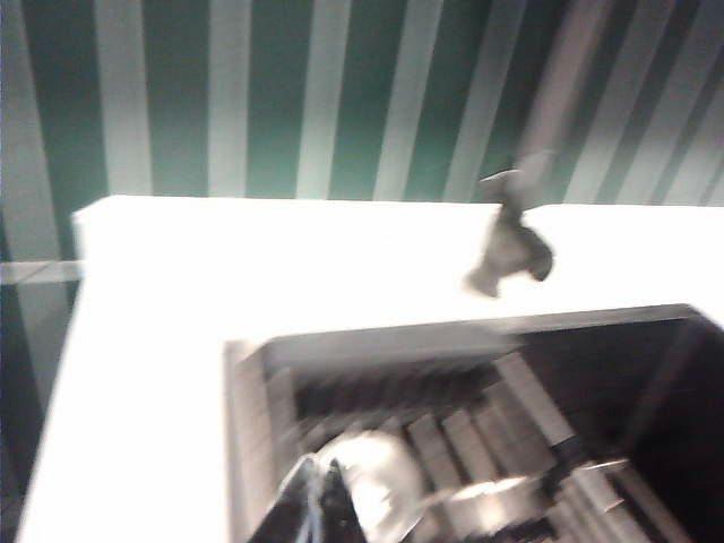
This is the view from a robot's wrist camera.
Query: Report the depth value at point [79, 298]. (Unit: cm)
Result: 46.3 cm
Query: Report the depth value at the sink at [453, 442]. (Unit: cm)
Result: 43.3 cm
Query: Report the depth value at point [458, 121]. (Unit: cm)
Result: 49.5 cm
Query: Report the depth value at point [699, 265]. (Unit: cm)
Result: 65.1 cm
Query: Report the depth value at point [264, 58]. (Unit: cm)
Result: 42.1 cm
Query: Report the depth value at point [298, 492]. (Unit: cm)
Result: 8.4 cm
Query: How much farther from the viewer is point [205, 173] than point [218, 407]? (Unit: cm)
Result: 12.0 cm
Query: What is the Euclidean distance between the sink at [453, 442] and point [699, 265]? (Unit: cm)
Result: 43.6 cm
